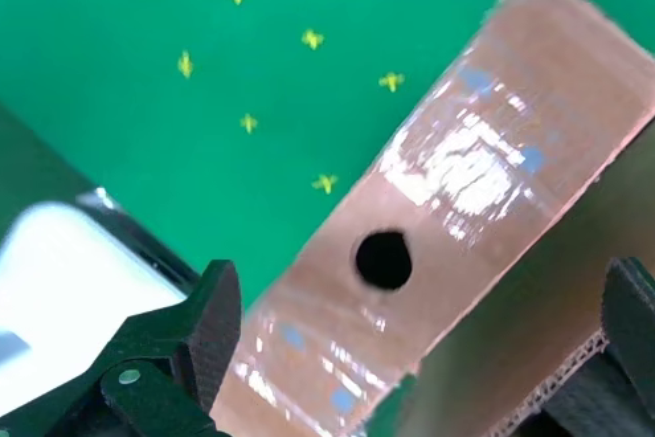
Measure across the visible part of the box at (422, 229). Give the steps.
Actual size ≈ 4.8 cm
Endpoints: (364, 174), (487, 289)
Apparent size = √((487 − 364)² + (289 − 174)²) = 168 px
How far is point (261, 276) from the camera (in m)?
0.434
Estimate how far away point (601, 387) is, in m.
0.368
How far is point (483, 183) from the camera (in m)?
0.158
